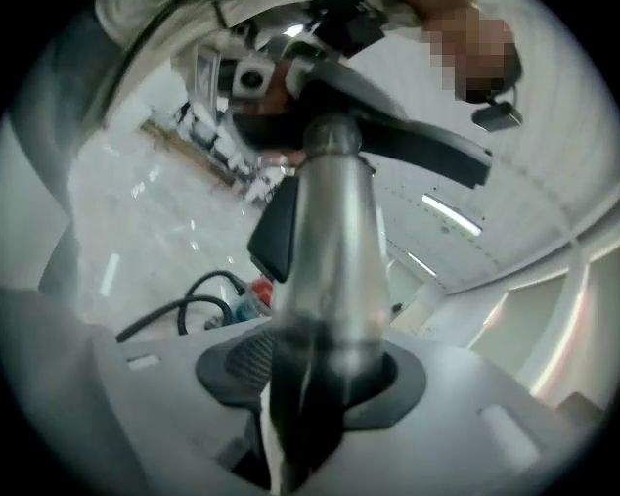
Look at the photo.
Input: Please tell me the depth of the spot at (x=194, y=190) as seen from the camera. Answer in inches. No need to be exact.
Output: 66 in.
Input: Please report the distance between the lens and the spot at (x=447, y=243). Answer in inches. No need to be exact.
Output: Roughly 129 in.
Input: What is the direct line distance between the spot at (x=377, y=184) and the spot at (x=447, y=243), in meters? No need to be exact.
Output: Approximately 2.72 m.
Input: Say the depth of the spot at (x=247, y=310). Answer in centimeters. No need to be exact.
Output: Roughly 64 cm from the viewpoint.
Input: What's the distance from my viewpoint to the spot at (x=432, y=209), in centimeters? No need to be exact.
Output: The camera is 290 cm from the spot at (x=432, y=209).
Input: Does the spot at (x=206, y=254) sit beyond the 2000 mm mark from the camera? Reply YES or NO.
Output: NO
